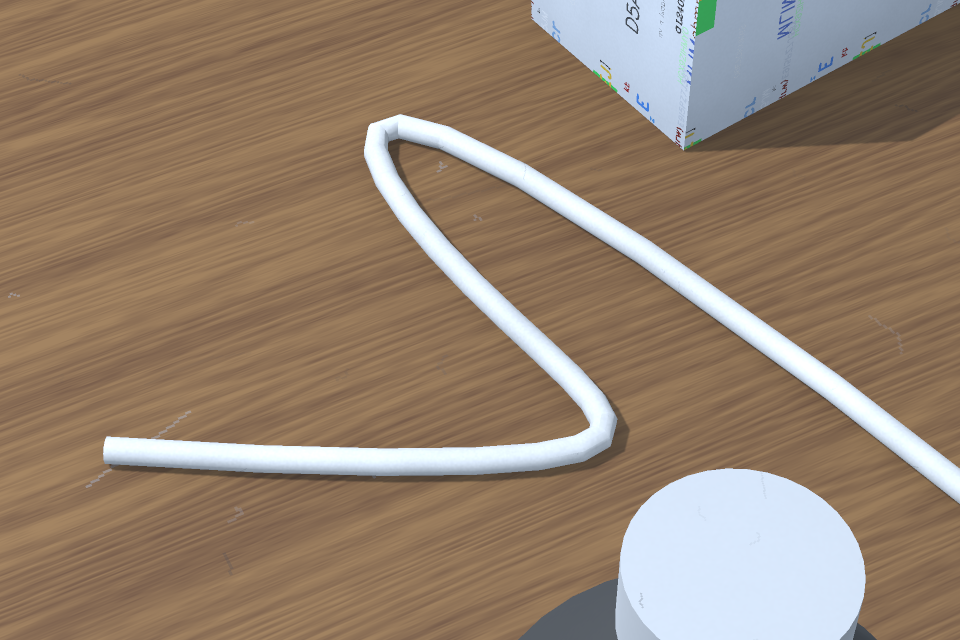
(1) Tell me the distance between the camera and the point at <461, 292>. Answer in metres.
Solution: 0.494 m.
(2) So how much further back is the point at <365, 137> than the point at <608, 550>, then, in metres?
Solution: 0.090 m.
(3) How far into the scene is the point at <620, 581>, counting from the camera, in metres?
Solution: 0.240 m.
